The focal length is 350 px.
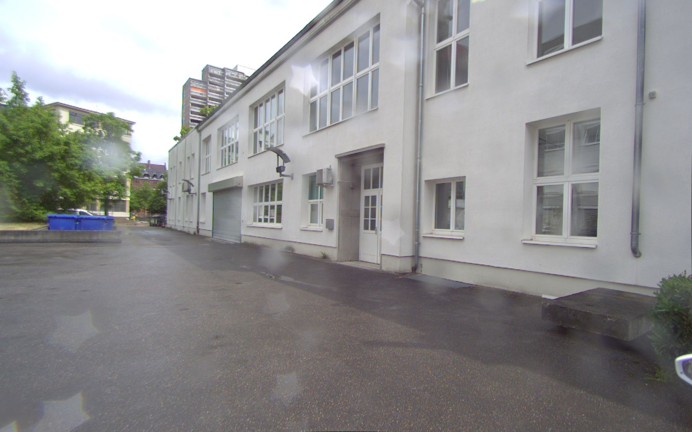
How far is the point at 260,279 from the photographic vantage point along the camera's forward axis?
1845cm

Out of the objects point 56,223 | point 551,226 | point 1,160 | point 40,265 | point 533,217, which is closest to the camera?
point 533,217

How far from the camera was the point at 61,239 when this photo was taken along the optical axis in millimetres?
15451

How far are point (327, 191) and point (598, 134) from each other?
8233mm

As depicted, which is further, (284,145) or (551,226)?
(284,145)

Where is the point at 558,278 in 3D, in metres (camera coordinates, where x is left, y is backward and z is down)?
(-4.04, -6.82, 1.10)

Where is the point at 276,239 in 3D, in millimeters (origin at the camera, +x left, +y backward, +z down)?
(3328, -16340, 948)

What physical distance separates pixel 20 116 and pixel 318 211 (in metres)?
21.1

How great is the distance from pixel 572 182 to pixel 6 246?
19258 mm

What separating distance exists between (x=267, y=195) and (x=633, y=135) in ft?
49.2

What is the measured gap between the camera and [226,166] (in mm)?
22930

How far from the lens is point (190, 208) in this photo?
31.6 meters

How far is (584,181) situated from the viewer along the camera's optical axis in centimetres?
685

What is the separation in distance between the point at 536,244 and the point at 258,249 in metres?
10.9

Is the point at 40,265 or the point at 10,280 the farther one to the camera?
the point at 40,265

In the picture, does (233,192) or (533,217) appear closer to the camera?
(533,217)

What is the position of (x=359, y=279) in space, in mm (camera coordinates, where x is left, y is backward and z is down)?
(-383, -12303, 2028)

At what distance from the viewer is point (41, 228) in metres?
17.2

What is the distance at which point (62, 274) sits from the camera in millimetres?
8346

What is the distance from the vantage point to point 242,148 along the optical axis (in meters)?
20.3

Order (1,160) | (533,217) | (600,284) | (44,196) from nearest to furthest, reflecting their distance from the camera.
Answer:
(600,284)
(533,217)
(1,160)
(44,196)

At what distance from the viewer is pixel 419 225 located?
32.1 ft

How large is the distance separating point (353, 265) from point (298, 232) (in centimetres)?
424
